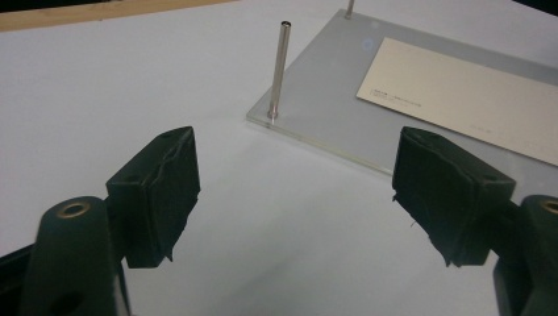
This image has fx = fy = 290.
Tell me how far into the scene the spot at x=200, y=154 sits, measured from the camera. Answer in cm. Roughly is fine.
18 cm
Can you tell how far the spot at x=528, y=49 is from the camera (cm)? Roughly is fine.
35 cm
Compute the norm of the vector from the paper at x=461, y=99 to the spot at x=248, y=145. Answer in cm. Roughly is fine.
20 cm
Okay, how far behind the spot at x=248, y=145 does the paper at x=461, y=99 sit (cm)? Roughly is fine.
7 cm
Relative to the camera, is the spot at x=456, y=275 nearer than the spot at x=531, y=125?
yes
